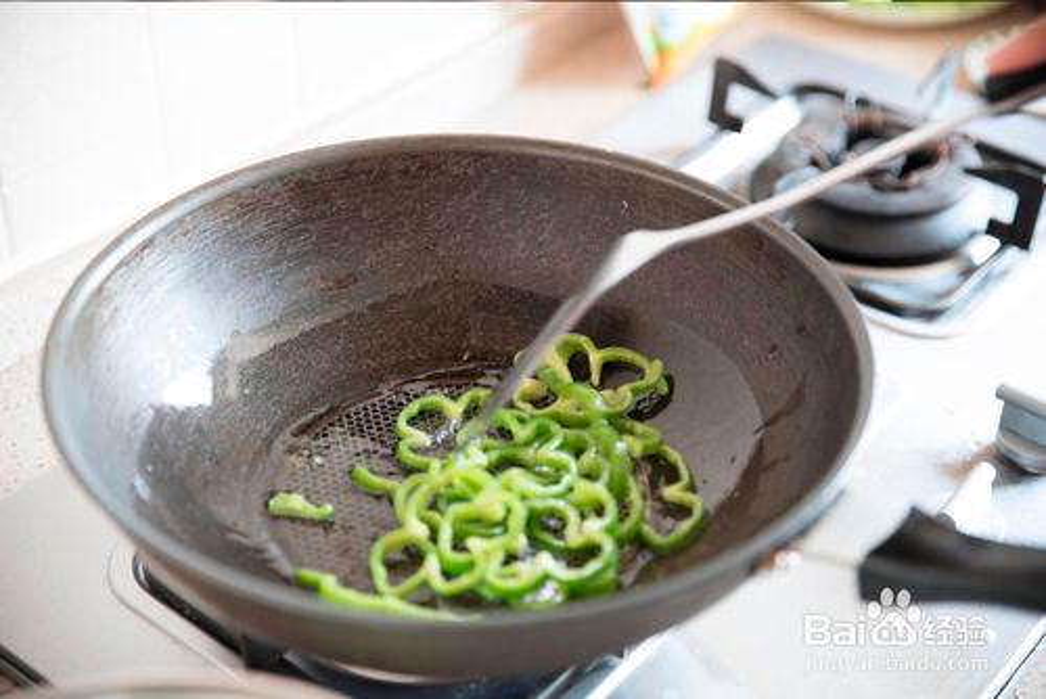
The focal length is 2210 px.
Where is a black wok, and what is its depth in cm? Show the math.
Pixel: (408, 300)
Edge pixels: (44, 381), (867, 363)
Span in the image = √((867 - 44)² + (381 - 363)²) = 823 px
Actual span ≈ 35.3 cm
Depth = focal length × actual span / span in the image = 2210 × 35.3 / 823 = 94.8 cm
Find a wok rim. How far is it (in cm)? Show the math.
Pixel: (375, 618)
Edge pixels: (42, 379), (865, 417)
Span in the image = √((865 - 42)² + (417 - 379)²) = 824 px
Actual span ≈ 29.8 cm
Depth = focal length × actual span / span in the image = 2210 × 29.8 / 824 = 79.9 cm
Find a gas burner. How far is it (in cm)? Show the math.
Pixel: (879, 197)
Edge pixels: (772, 153), (982, 222)
Span in the image = √((982 - 772)² + (222 - 153)²) = 221 px
Actual span ≈ 11.2 cm
Depth = focal length × actual span / span in the image = 2210 × 11.2 / 221 = 112.0 cm
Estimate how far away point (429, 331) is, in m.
1.011
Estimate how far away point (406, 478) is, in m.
0.943
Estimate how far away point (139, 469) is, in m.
0.878
